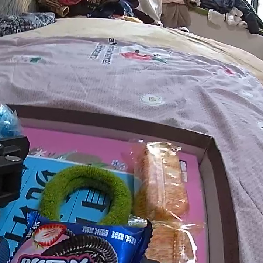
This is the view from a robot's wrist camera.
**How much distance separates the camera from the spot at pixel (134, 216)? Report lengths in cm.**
16.1 cm

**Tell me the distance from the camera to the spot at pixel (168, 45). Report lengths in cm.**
81.7 cm

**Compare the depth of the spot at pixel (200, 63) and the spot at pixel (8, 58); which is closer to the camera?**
the spot at pixel (8, 58)

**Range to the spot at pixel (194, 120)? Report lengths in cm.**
31.5 cm

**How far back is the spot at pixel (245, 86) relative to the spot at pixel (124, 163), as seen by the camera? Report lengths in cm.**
29.3 cm

